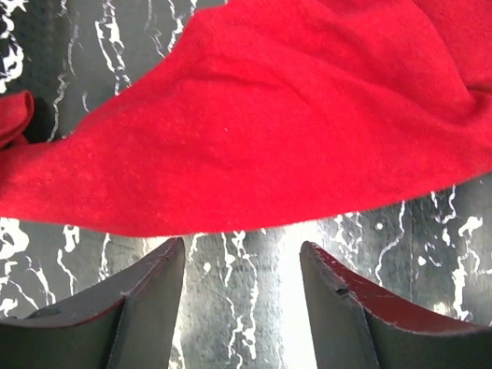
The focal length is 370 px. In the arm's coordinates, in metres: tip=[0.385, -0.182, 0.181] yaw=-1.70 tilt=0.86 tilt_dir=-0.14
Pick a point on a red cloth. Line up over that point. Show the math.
Red cloth: at (330, 96)
Spot straight below the gripper: (240, 227)
Offset right in the image ≈ 0.066 m
Offset up in the image ≈ 0.103 m
Image right, in the arm's axes = (cos(yaw), sin(yaw)) = (cos(-1.70), sin(-1.70)) = (-0.129, -0.992)
Image up, in the arm's axes = (-sin(yaw), cos(yaw)) = (0.992, -0.129)
Move = offset right · image right + offset up · image up = 0.066 · (-0.129, -0.992) + 0.103 · (0.992, -0.129) = (0.094, -0.079) m
Target = tip + move = (0.385, -0.182) + (0.094, -0.079) = (0.479, -0.261) m
Length of the move = √(0.094² + (-0.079)²) = 0.123 m
Lined up before moving (within 0.02 m)? 0.123 ≥ 0.02, so no
